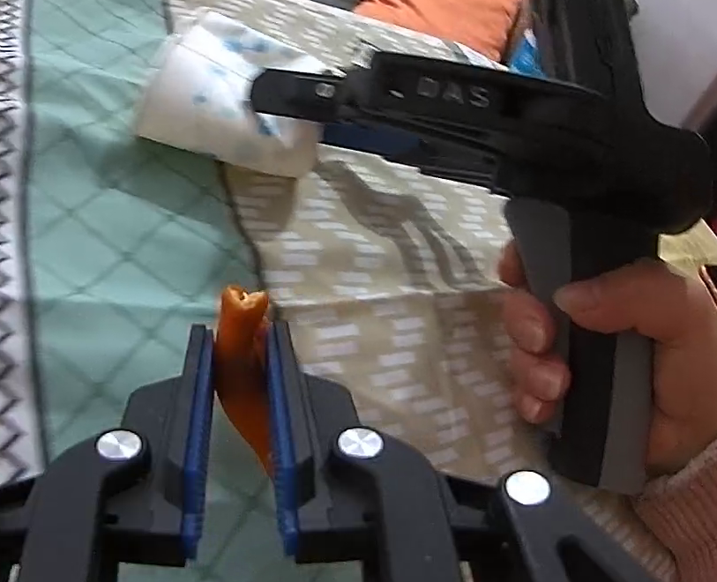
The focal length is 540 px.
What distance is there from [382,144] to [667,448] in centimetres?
17.6

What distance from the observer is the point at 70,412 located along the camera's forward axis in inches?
5.04

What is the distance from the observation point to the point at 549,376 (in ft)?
0.61

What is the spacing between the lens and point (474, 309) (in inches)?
9.54

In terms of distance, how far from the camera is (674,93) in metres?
1.43

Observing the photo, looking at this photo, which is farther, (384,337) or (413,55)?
(384,337)

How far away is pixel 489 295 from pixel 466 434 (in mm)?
77

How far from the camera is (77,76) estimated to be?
195 millimetres

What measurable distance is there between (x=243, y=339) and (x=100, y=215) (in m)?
0.10

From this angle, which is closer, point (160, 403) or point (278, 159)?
point (160, 403)

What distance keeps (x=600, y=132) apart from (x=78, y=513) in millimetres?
156

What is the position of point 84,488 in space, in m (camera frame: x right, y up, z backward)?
(-0.036, -0.029, -0.065)

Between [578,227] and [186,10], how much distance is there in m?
0.25

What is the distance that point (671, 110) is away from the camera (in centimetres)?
146.2

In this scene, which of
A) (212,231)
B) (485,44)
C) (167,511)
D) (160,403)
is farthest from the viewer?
(485,44)

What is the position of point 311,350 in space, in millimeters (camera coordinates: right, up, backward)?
(-15, -20, -184)

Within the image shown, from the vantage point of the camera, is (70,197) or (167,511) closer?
(167,511)

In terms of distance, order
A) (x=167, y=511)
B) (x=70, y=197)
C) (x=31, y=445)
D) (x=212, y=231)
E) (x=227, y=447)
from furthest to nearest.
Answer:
(x=212, y=231) > (x=70, y=197) > (x=227, y=447) > (x=31, y=445) > (x=167, y=511)

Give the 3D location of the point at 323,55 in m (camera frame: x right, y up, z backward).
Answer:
(-0.020, 0.155, -0.336)

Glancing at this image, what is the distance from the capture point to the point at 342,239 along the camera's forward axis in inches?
8.90

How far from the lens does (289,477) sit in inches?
3.03

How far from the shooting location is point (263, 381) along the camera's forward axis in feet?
0.39
